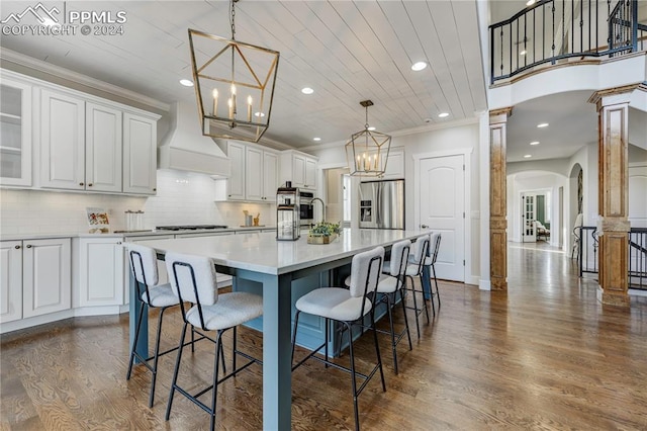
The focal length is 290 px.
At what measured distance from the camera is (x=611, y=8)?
197 inches

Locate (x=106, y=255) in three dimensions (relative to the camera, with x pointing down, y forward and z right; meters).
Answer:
(0.43, 3.10, -2.33)

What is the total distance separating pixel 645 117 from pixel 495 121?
2201 millimetres

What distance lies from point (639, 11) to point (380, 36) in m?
5.99

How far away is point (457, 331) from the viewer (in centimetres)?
276

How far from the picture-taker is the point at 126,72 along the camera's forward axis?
3.10 meters

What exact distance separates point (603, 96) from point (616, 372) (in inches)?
130

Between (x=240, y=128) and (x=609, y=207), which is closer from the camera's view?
(x=609, y=207)

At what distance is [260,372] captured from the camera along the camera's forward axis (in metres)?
2.05

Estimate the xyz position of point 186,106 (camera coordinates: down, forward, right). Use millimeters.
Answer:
(-1531, 4074, -1929)

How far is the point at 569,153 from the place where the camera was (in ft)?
23.0

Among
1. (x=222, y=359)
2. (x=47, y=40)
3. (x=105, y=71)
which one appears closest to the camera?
(x=222, y=359)

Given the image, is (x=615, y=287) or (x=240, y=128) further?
(x=240, y=128)

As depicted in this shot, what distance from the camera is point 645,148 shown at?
14.5 ft

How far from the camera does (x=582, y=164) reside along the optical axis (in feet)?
20.8

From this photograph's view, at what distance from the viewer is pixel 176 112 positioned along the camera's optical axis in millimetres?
3982

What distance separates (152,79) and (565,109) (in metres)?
5.47

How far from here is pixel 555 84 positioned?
11.9 ft

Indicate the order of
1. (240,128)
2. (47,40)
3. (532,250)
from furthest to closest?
(532,250)
(240,128)
(47,40)

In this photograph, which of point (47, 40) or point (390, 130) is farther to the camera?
point (390, 130)

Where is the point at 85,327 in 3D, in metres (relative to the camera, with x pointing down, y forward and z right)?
(1.09, 2.81, -2.31)

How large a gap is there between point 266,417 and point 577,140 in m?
7.27

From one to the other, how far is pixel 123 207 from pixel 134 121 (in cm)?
107
